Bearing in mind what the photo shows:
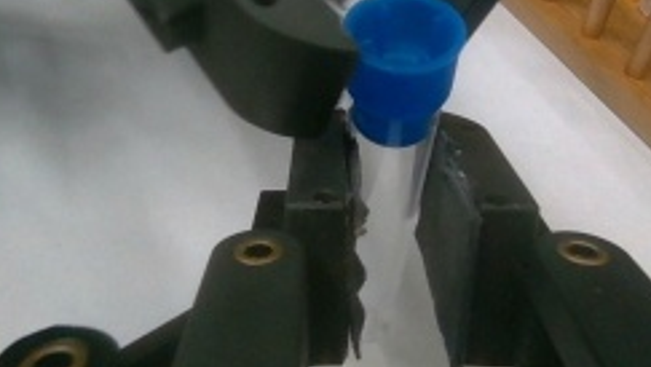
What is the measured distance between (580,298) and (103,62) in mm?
277

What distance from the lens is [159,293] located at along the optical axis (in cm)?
21.8

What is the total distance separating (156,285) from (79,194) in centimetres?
5.8

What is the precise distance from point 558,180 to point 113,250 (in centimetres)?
18.0

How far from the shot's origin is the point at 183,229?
233 millimetres

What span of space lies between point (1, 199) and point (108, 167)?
0.045m

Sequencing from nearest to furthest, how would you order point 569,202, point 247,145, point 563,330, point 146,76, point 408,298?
1. point 563,330
2. point 408,298
3. point 569,202
4. point 247,145
5. point 146,76

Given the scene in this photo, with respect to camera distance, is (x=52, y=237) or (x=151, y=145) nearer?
(x=52, y=237)

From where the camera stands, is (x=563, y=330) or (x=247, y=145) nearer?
(x=563, y=330)

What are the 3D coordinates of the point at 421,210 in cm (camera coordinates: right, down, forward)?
(1.6, 0.4, 9.6)

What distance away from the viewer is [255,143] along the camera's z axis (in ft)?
0.840

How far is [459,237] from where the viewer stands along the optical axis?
0.262 ft

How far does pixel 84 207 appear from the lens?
9.48 inches

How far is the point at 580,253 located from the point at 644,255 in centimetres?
17.1

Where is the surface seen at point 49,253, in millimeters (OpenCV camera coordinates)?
(-107, 27, 229)

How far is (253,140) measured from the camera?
257 mm

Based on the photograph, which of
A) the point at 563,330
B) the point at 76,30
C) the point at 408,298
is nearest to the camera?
the point at 563,330

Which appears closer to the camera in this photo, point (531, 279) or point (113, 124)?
point (531, 279)

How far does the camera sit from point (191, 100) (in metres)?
0.273

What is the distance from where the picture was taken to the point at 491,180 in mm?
80

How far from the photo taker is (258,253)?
0.238 ft

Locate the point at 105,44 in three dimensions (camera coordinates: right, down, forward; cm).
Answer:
(-11.5, -7.3, 29.9)

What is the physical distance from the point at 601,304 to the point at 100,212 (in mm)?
214
